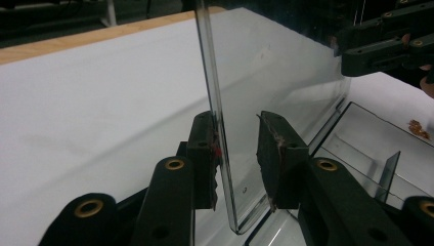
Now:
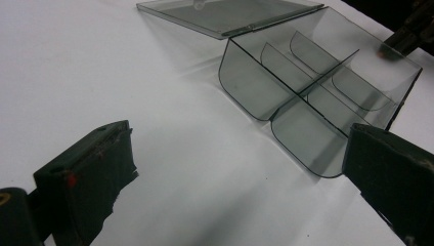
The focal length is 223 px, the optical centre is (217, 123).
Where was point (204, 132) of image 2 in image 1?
out of view
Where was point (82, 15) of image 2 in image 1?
[47, 185]
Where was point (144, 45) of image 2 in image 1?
hidden
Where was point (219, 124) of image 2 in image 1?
out of view
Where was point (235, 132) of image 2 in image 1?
out of view
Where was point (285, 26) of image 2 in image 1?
hidden
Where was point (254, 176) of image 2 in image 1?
out of view
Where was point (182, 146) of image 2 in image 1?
out of view
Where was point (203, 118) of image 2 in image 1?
out of view
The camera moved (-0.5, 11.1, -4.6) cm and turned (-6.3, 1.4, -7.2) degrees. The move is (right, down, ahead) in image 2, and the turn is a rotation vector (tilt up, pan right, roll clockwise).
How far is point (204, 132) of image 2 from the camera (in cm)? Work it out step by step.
In image 1: out of view, so can't triangulate
Estimated depth ≈ 16.2 cm
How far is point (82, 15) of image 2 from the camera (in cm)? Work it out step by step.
In image 1: (47, 185)
Lens distortion: small
Corrected for the turn = (47, 185) rotated by (6.3, -1.4, 7.2) degrees = (37, 138)
Parallax in y = 138 - 15 = 123 px
Pixels from centre = 138 - 123 = 15 px
Depth = (focal length × move down - pixels from centre × move ahead) / parallax = (223 × 11.1 - 15 × (-4.6)) / 123 = (2475.3 - (-69)) / 123 = 2544.3 / 123 = 20.7 cm
